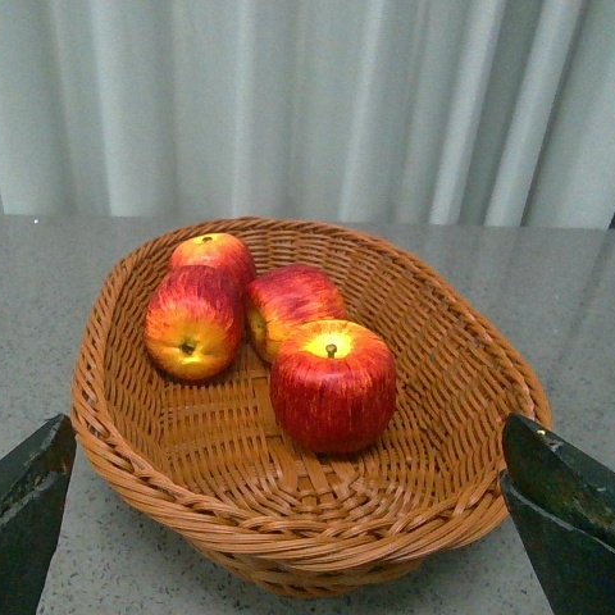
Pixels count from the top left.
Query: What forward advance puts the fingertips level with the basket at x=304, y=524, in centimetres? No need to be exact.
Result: 4
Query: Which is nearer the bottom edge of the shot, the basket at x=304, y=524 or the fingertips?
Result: the basket at x=304, y=524
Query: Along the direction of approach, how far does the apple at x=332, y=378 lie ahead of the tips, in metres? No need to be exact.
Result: 0.12
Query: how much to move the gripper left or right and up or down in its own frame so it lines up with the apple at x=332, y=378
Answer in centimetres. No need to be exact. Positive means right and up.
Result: +4, -8
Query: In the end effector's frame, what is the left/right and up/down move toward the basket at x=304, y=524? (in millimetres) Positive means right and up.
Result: +16, -85
